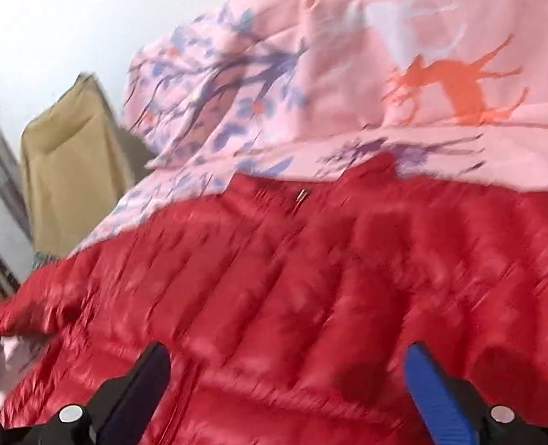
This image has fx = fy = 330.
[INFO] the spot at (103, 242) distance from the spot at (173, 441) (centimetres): 32.7
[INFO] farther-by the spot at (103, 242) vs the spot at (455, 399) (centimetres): 35.2
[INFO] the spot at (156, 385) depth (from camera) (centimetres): 9.4
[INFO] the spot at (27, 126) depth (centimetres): 82.8
